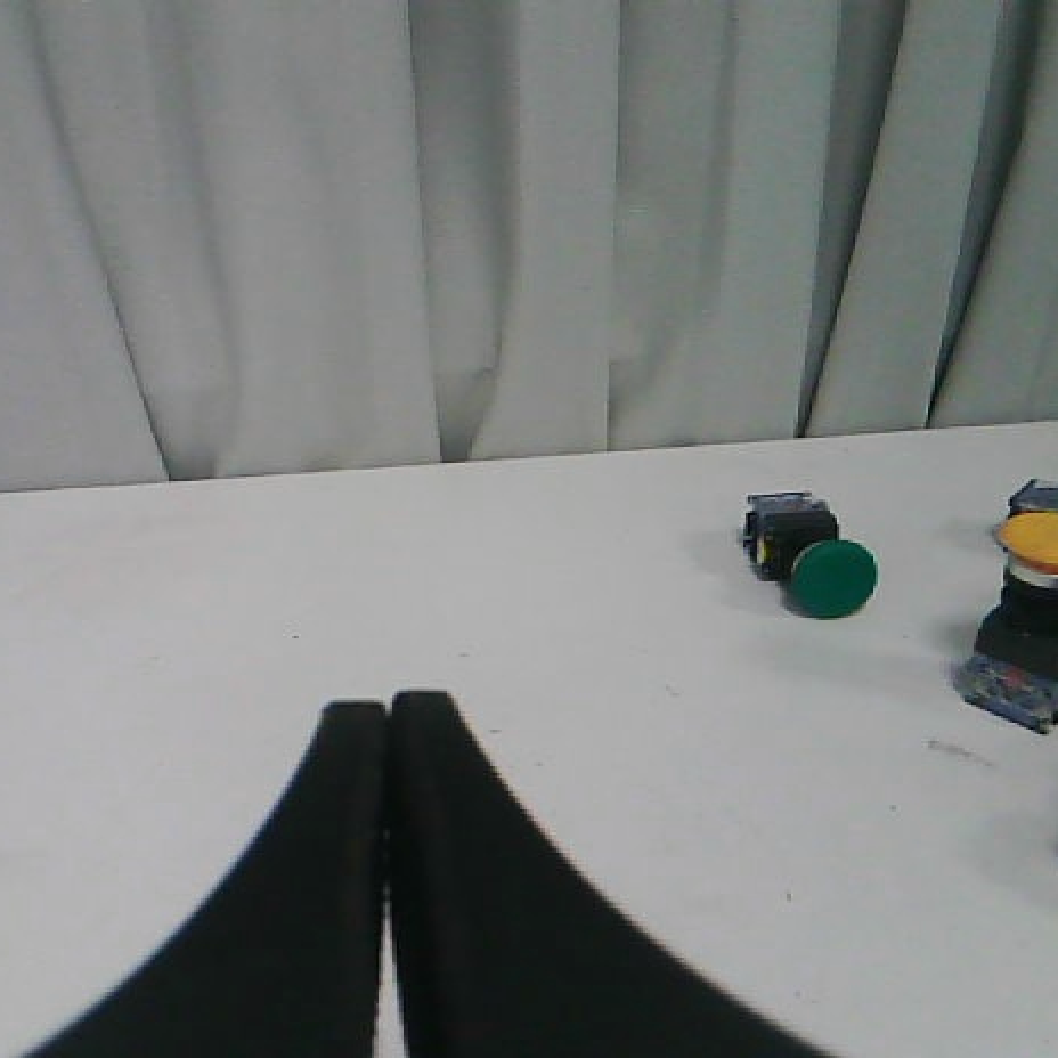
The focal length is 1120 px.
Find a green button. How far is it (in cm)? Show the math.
Location: (815, 564)
Endpoints: (790, 579), (876, 579)
Span in the image = 876 - 790 = 86 px
Physical span ≈ 3.8 cm
Distance = focal length × physical span / span in the image = 1120 × 3.8 / 86 = 49.5 cm
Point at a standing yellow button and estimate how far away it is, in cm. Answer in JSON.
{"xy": [1043, 619], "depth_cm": 44.6}
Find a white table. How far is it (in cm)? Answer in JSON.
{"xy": [26, 687], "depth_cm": 52.8}
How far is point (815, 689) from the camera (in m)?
0.516
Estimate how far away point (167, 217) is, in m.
0.614
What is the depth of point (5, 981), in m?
0.373
